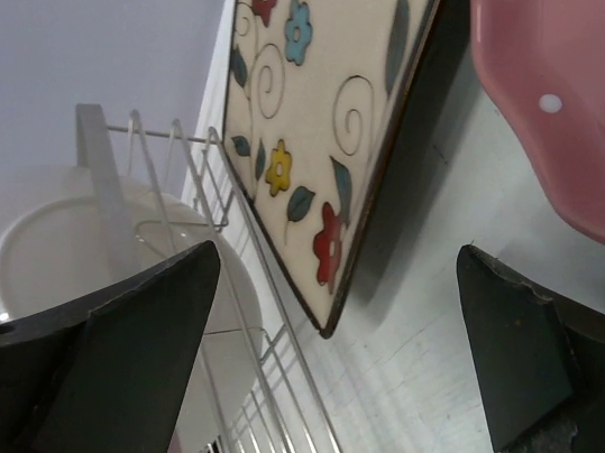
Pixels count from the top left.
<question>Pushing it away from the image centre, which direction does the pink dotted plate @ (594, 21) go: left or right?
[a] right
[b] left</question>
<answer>a</answer>
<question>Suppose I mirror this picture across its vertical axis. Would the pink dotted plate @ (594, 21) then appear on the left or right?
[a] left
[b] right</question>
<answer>a</answer>
